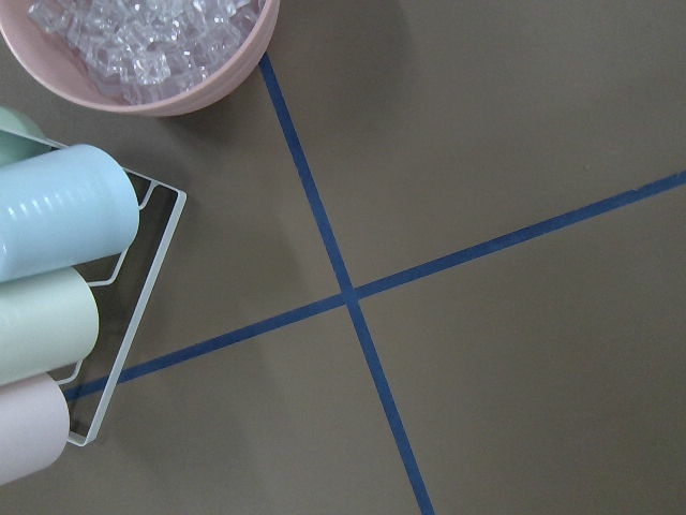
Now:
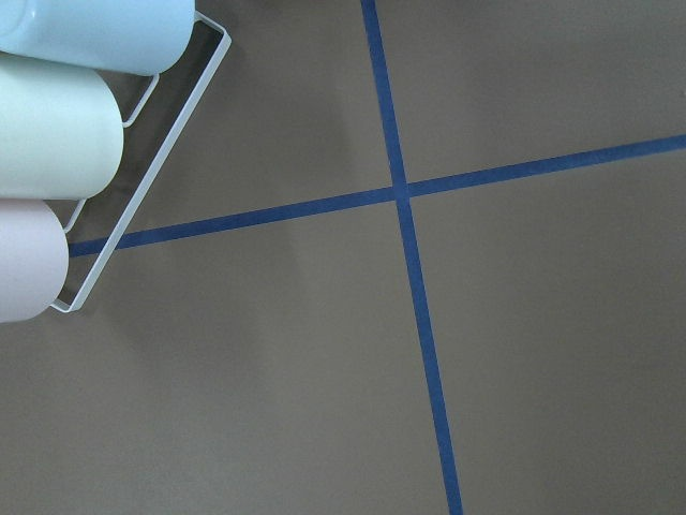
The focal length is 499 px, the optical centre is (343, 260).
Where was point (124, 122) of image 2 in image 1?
[107, 282]
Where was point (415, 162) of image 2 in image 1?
[357, 269]
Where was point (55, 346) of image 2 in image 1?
[78, 474]
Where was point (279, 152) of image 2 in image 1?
[240, 280]
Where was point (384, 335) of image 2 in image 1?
[356, 425]
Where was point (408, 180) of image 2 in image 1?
[355, 285]
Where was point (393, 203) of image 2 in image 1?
[344, 307]
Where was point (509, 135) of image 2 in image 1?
[435, 232]
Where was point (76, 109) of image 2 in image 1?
[55, 301]
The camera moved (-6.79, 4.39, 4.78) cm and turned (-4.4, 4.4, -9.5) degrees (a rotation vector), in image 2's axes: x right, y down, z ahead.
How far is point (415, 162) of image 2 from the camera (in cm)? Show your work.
Same point in image 1: (357, 269)
Lens distortion: small
Without the rotation = (357, 269) rotated by (4.4, -4.4, 9.5) degrees = (320, 230)
Parallax in x = 320 − 415 = -95 px
Pixels from centre = 320 − 343 = -23 px
Depth = (focal length × move right − pixels from centre × move ahead) / parallax = (499 × (-6.79) − (-23) × 4.78) / (-95) = (-3388.21 − (-109.94)) / (-95) = -3278.27 / (-95) = 34.5 cm
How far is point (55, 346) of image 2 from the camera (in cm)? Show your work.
Same point in image 1: (78, 474)
Lens distortion: small
Without the rotation = (78, 474) rotated by (4.4, -4.4, 9.5) degrees = (5, 389)
Parallax in x = 5 − 55 = -50 px
Pixels from centre = 5 − 343 = -338 px
Depth = (focal length × move right − pixels from centre × move ahead) / parallax = (499 × (-6.79) − (-338) × 4.78) / (-50) = (-3388.21 − (-1615.64)) / (-50) = -1772.57 / (-50) = 35.5 cm
